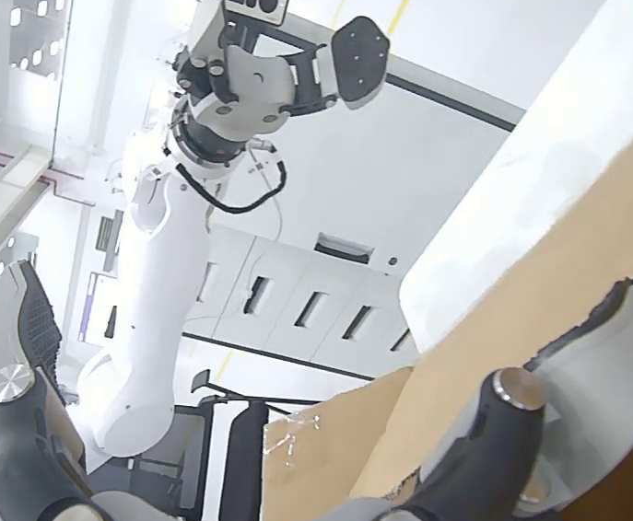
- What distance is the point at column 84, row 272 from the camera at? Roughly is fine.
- 536cm.
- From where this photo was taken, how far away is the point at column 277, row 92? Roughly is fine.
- 30cm.
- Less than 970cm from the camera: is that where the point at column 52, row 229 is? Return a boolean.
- True
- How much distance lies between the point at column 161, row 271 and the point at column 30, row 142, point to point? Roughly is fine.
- 635cm.
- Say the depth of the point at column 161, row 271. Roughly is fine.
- 43cm.
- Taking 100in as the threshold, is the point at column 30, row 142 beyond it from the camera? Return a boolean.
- True
